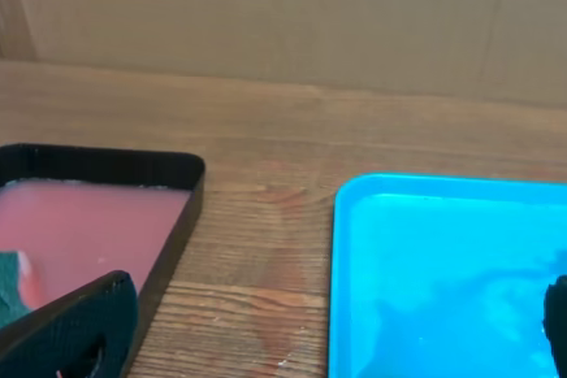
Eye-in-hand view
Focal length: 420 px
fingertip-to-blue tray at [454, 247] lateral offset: 9.1 cm to the right
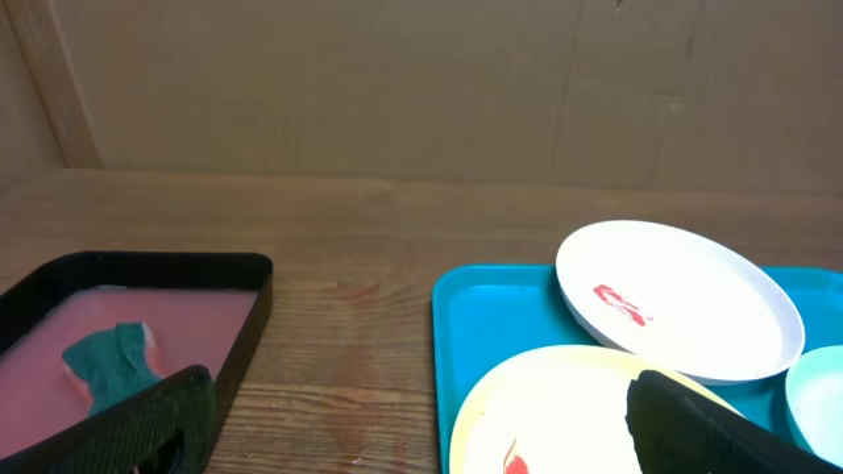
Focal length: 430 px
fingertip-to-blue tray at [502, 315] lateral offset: 6.7 cm to the right
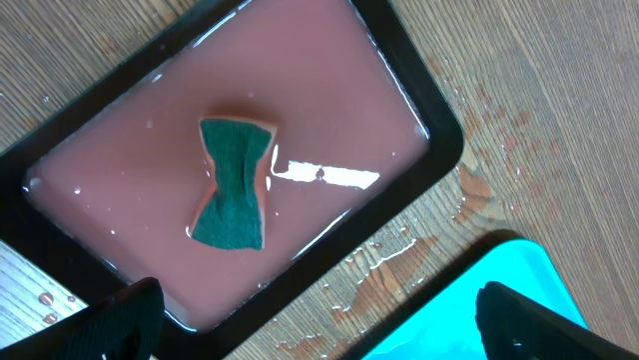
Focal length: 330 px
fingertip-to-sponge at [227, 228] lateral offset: 6.4 cm to the left
